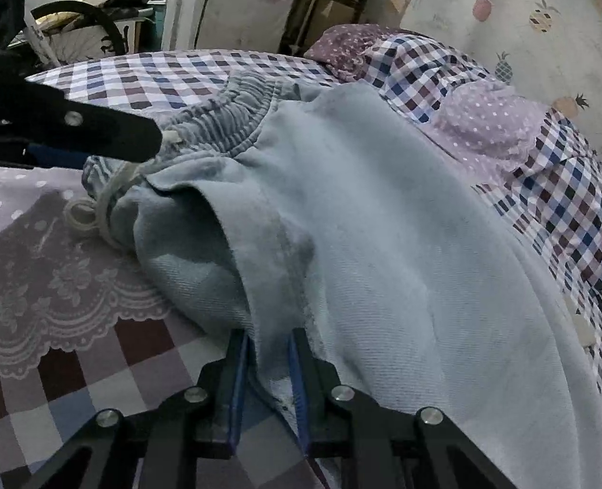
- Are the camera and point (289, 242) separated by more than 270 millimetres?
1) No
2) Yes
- 1
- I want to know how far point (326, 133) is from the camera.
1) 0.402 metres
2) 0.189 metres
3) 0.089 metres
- 2
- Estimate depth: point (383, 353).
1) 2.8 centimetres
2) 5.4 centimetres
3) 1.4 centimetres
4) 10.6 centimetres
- 4
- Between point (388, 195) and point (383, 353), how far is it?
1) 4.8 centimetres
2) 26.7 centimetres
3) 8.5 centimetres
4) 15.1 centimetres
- 3
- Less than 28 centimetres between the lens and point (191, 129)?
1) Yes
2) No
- 1
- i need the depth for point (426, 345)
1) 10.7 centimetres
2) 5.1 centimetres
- 1
